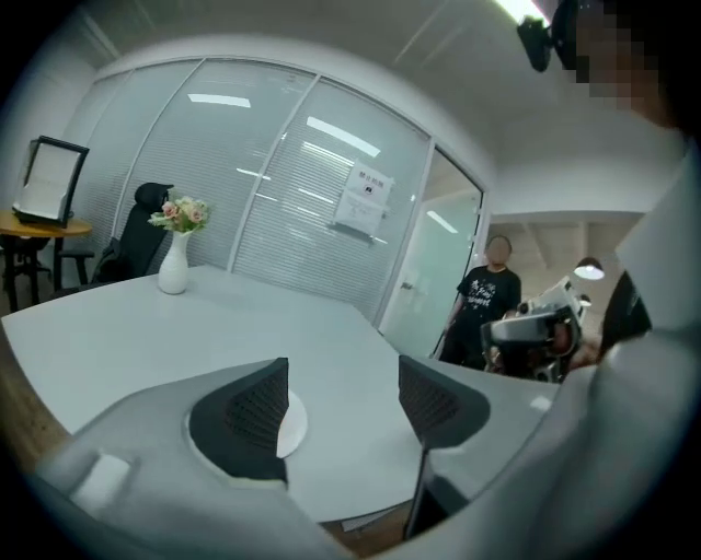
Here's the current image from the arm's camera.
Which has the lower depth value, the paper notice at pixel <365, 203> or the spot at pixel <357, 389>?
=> The spot at pixel <357, 389>
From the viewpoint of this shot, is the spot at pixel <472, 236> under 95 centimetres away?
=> No
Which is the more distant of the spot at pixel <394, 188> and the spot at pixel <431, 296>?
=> The spot at pixel <431, 296>
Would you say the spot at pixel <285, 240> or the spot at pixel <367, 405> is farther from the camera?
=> The spot at pixel <285, 240>
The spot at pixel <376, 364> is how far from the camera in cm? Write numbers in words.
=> Forty-seven centimetres
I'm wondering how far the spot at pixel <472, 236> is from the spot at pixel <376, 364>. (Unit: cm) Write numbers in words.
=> One hundred ninety-one centimetres
